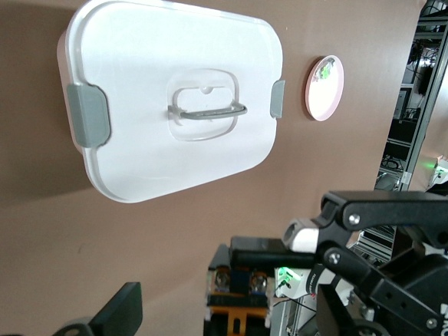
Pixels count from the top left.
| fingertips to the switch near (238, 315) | 1.0 cm |
